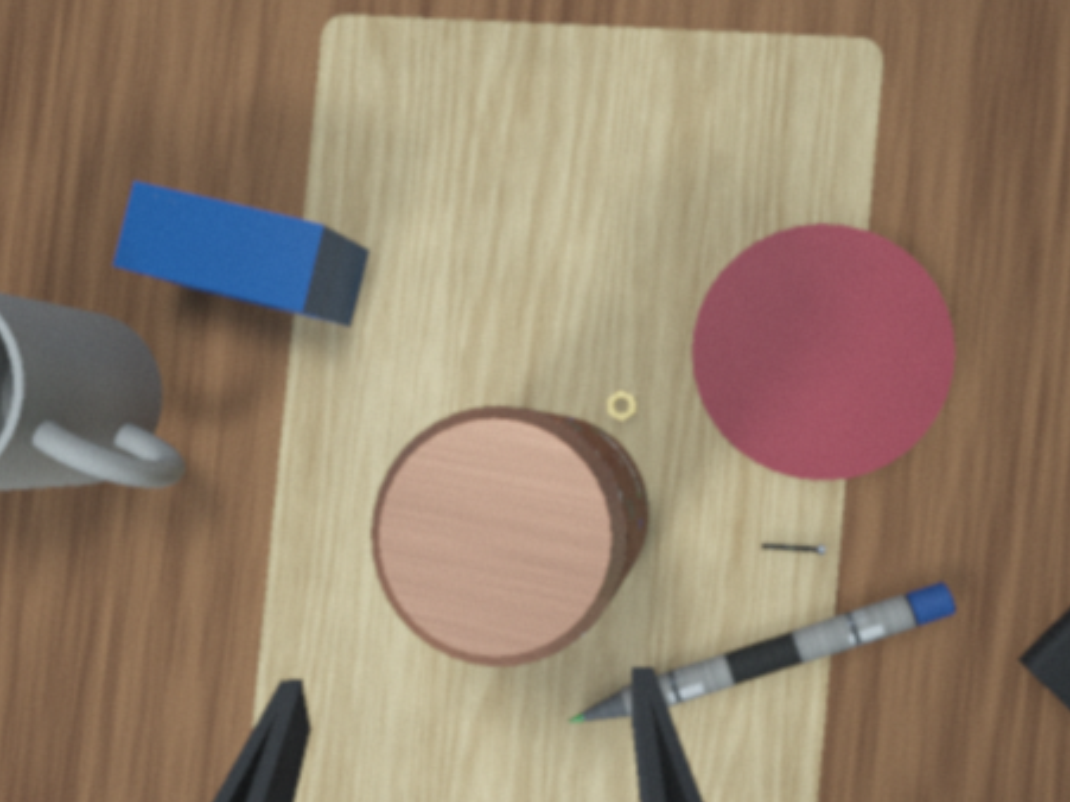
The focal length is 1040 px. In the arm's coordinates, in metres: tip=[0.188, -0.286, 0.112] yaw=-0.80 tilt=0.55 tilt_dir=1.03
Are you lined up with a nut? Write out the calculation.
Nut: pixel (629, 409)
Spot straight below the gripper: (613, 547)
Gap right in the picture ≈ -0.003 m
Gap up in the picture ≈ 0.042 m
Picture right, in the arm's axes = (cos(yaw), sin(yaw)) = (cos(-0.80), sin(-0.80)) = (0.697, -0.717)
Picture up, in the arm's axes = (-sin(yaw), cos(yaw)) = (0.717, 0.697)
Move = gap right × picture right + gap up × picture up = -0.003 × (0.697, -0.717) + 0.042 × (0.717, 0.697) = (0.028, 0.031) m
Target = tip + move = (0.188, -0.286) + (0.028, 0.031) = (0.216, -0.255) m
Distance to move = √(0.028² + 0.031²) = 0.042 m
Lined up (within 0.02 m)? 0.042 ≥ 0.02, so no
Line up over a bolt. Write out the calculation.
Bolt: pixel (798, 549)
Spot straight below the gripper: (613, 547)
Gap right in the picture ≈ 0.058 m
Gap up in the picture ≈ -0.012 m
Picture right, in the arm's axes = (cos(yaw), sin(yaw)) = (cos(-0.80), sin(-0.80)) = (0.697, -0.717)
Picture up, in the arm's axes = (-sin(yaw), cos(yaw)) = (0.717, 0.697)
Move = gap right × picture right + gap up × picture up = 0.058 × (0.697, -0.717) + (-0.012) × (0.717, 0.697) = (0.032, -0.050) m
Target = tip + move = (0.188, -0.286) + (0.032, -0.050) = (0.220, -0.336) m
Distance to move = √(0.032² + (-0.050)²) = 0.059 m
Lined up before the move (within 0.02 m)? 0.059 ≥ 0.02, so no
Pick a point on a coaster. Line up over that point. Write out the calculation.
Coaster: pixel (822, 352)
Spot straight below the gripper: (613, 547)
Gap right in the picture ≈ 0.070 m
Gap up in the picture ≈ 0.060 m
Picture right, in the arm's axes = (cos(yaw), sin(yaw)) = (cos(-0.80), sin(-0.80)) = (0.697, -0.717)
Picture up, in the arm's axes = (-sin(yaw), cos(yaw)) = (0.717, 0.697)
Move = gap right × picture right + gap up × picture up = 0.070 × (0.697, -0.717) + 0.060 × (0.717, 0.697) = (0.092, -0.008) m
Target = tip + move = (0.188, -0.286) + (0.092, -0.008) = (0.280, -0.294) m
Distance to move = √(0.092² + (-0.008)²) = 0.092 m
Lined up before the move (within 0.02 m)? 0.092 ≥ 0.02, so no
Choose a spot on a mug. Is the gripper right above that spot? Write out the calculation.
Mug: pixel (53, 397)
Spot straight below the gripper: (613, 547)
Gap right in the picture ≈ -0.192 m
Gap up in the picture ≈ 0.050 m
Picture right, in the arm's axes = (cos(yaw), sin(yaw)) = (cos(-0.80), sin(-0.80)) = (0.697, -0.717)
Picture up, in the arm's axes = (-sin(yaw), cos(yaw)) = (0.717, 0.697)
Move = gap right × picture right + gap up × picture up = -0.192 × (0.697, -0.717) + 0.050 × (0.717, 0.697) = (-0.098, 0.173) m
Target = tip + move = (0.188, -0.286) + (-0.098, 0.173) = (0.090, -0.113) m
Distance to move = √((-0.098)² + 0.173²) = 0.199 m
Lined up (within 0.02 m)? 0.199 ≥ 0.02, so no
